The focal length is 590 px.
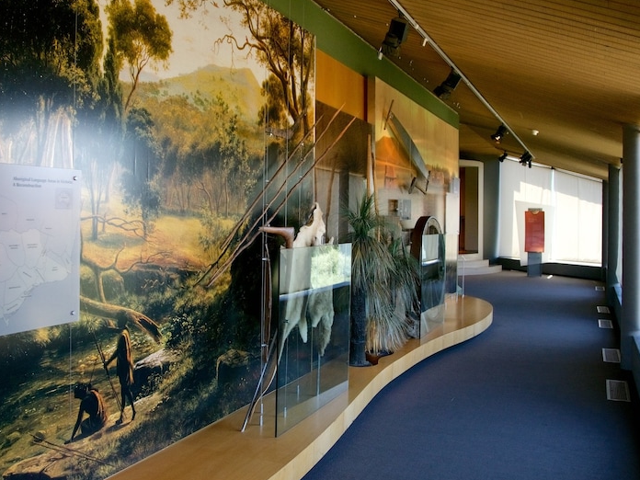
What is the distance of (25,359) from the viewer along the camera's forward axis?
2.65 m

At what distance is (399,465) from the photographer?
395 cm

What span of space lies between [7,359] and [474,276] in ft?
51.5

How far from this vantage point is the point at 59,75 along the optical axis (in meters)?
2.80

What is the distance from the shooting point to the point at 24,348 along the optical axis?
104 inches

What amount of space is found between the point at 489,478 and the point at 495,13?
129 inches

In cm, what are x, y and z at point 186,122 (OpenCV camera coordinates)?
(-86, -75, 374)

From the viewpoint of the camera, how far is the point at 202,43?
3.91m

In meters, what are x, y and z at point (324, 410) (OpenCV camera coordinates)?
(0.03, 1.28, 4.39)

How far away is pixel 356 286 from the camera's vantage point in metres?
5.68

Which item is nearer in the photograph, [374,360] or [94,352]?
[94,352]

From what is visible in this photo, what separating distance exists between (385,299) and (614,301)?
6313mm

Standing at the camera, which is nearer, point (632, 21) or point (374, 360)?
point (632, 21)

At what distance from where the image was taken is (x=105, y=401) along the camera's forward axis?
3.12 m

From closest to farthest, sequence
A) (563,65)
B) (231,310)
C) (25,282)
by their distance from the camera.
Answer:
(25,282), (231,310), (563,65)

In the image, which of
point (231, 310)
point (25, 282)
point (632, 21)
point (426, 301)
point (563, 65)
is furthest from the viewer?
point (426, 301)

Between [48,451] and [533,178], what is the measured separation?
1834 cm

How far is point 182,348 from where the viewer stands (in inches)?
147

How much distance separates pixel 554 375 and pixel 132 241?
4971 millimetres

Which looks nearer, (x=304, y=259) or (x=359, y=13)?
(x=304, y=259)

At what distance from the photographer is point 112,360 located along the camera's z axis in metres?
3.15

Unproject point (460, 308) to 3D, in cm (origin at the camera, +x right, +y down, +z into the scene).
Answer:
(227, 111, 955)

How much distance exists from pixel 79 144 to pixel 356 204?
153 inches
